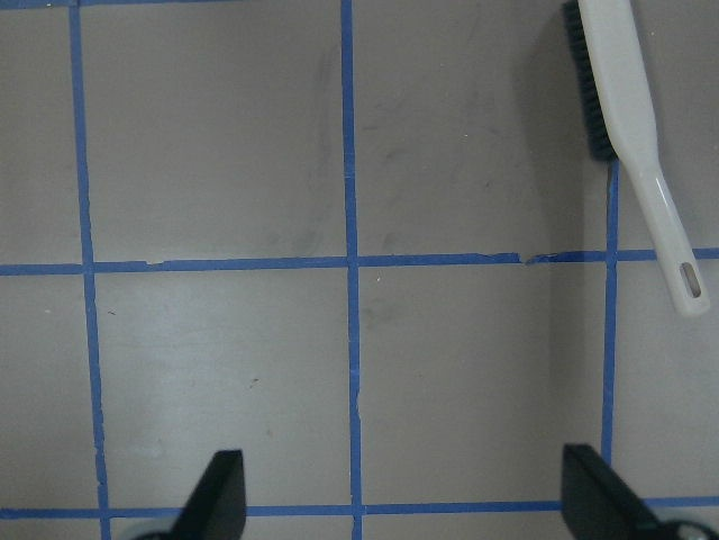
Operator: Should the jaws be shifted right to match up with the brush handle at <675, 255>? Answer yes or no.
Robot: Yes.
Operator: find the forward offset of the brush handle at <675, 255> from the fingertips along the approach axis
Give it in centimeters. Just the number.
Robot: 24.2
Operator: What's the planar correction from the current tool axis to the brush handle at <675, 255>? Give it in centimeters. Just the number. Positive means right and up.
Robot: 22.8, 4.7
